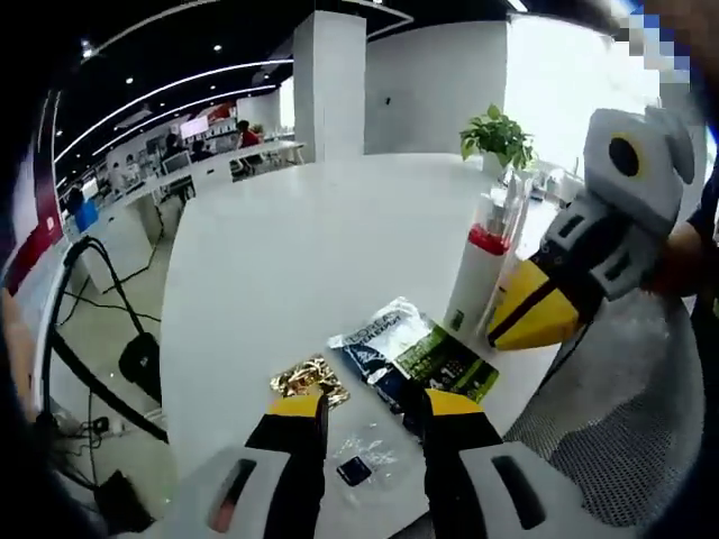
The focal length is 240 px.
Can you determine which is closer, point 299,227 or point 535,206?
point 299,227

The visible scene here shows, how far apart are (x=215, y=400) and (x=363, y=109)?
3.162 metres

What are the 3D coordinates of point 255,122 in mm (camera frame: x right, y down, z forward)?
(-2568, -3578, 3930)

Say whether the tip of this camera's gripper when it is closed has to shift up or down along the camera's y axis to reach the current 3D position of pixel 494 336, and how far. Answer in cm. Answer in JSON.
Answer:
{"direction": "up", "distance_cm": 2.2}

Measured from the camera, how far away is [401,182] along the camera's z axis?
75.9cm

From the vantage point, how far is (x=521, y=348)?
0.341 feet

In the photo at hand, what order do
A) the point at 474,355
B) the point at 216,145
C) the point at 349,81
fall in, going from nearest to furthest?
the point at 474,355 < the point at 349,81 < the point at 216,145

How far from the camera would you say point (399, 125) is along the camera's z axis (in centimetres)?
265.5

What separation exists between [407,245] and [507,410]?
0.316 metres

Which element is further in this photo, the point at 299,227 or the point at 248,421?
the point at 299,227

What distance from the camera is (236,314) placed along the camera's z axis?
284mm

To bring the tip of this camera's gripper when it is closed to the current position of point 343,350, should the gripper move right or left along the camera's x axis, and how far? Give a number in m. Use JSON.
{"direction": "left", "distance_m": 0.027}

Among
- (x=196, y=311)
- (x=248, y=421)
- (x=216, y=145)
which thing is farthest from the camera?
(x=216, y=145)

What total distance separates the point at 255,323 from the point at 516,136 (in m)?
1.277

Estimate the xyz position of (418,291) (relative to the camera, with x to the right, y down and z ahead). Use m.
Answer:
(0.067, 0.011, 0.328)

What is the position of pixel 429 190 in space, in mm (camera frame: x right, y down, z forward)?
(187, -297, 700)

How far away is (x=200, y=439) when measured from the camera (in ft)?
0.494

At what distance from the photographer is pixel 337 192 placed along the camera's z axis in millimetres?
659

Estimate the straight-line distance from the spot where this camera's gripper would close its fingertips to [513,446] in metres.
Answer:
0.087

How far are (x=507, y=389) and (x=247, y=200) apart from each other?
2.585 feet

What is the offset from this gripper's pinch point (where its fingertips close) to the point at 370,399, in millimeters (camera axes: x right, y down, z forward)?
(2, 60, 84)

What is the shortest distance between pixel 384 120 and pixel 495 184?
8.763ft

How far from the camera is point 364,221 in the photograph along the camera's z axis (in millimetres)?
496

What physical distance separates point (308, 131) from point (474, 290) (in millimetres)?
2907

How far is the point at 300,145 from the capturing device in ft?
6.732

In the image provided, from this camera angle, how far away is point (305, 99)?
6.886 ft

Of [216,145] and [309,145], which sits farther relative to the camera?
[216,145]
